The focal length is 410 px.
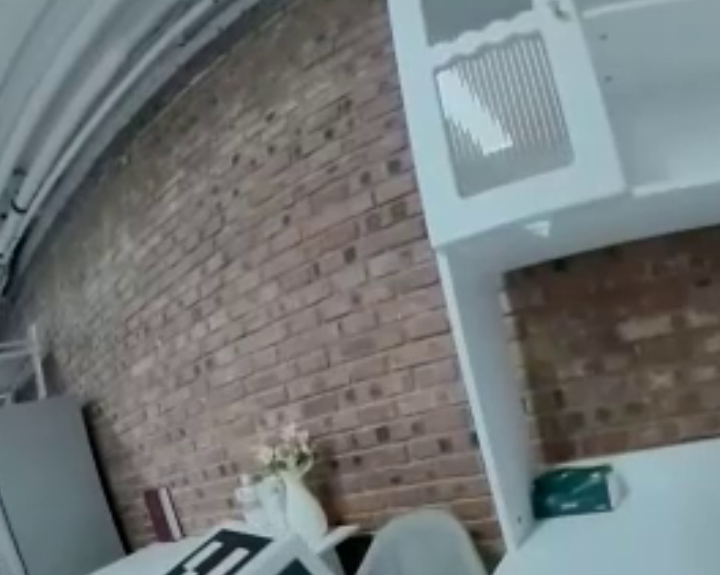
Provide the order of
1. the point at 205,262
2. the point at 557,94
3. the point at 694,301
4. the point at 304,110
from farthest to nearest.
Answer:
the point at 205,262
the point at 304,110
the point at 694,301
the point at 557,94

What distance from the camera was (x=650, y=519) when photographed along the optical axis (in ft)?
1.55

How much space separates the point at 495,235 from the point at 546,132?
17.6cm

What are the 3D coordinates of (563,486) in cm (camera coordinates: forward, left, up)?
(63.3, -35.7, -36.0)

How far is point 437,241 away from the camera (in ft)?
2.19

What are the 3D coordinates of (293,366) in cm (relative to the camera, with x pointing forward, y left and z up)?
(127.1, 19.9, -22.1)

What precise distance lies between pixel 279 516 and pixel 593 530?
905mm

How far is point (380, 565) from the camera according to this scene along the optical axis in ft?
2.85

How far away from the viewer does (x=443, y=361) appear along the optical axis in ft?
3.26

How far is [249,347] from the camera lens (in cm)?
138.4

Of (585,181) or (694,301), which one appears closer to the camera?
(585,181)

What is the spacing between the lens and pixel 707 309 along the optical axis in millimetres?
650

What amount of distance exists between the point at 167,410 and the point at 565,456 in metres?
1.49

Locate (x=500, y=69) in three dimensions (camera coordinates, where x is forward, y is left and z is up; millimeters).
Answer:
(656, -192, 362)

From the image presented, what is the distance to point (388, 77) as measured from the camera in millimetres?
1191

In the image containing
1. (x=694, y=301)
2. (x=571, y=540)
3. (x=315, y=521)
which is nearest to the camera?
(x=571, y=540)

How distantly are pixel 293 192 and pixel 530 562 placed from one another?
45.91 inches

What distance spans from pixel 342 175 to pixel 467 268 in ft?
1.99

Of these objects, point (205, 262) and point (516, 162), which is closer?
point (516, 162)

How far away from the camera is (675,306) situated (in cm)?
69.2

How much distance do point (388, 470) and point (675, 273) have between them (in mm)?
868

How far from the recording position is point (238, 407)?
140.4 cm

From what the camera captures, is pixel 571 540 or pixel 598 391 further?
pixel 598 391
